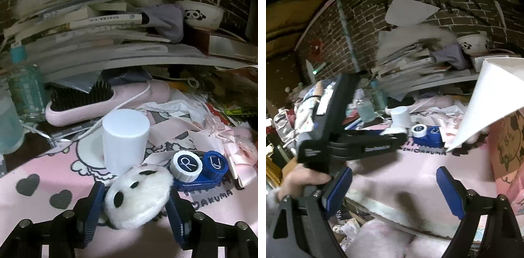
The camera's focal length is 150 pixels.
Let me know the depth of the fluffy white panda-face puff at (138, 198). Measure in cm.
9.1
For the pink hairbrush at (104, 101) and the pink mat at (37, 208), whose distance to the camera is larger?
pink hairbrush
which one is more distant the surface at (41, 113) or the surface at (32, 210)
surface at (41, 113)
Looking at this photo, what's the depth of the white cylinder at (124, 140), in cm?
11.1
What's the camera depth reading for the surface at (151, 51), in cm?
20.8
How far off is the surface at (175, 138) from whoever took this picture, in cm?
18.8
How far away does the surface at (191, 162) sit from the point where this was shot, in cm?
12.8
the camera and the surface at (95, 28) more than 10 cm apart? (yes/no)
yes
